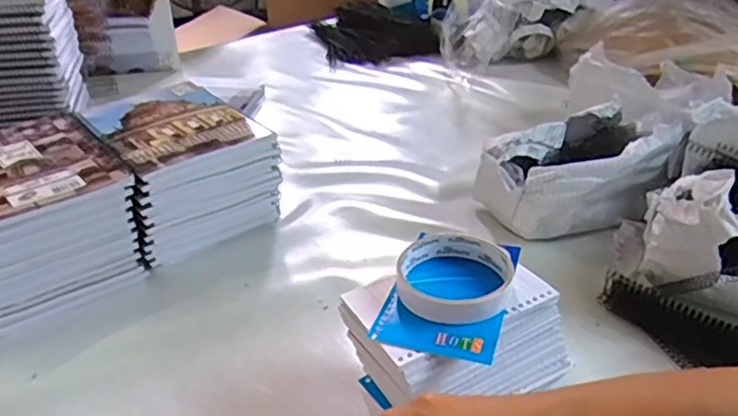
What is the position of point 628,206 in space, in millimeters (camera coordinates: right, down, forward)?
(291, -1, 704)

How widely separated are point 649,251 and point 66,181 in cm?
55.1

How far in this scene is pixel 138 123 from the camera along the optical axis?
70.2 centimetres

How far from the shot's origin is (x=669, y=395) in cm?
29.9

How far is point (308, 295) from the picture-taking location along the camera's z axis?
617 millimetres

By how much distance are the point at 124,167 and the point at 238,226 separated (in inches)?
5.75

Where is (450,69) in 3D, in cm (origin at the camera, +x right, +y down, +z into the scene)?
(14.6, -24.7, 111.9)

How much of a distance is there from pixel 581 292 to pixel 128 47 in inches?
36.36

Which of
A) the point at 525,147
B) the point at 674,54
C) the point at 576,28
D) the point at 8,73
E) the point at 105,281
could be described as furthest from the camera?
the point at 576,28

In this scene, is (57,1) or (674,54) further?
(674,54)

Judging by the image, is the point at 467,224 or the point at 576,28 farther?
the point at 576,28

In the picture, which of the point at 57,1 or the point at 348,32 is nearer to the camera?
the point at 57,1

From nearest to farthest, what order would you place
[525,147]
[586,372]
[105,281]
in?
[586,372] → [105,281] → [525,147]

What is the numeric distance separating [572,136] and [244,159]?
389 millimetres

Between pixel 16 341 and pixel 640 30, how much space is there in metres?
0.969

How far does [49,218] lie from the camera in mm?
565

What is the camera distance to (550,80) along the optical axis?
3.627ft

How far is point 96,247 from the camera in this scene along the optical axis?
60.6 cm

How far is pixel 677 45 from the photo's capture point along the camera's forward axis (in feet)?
3.238

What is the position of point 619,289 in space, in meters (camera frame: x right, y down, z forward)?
(0.233, 0.076, 0.581)

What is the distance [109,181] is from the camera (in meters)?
0.590

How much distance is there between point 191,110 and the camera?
2.393 feet

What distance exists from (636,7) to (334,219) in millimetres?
685
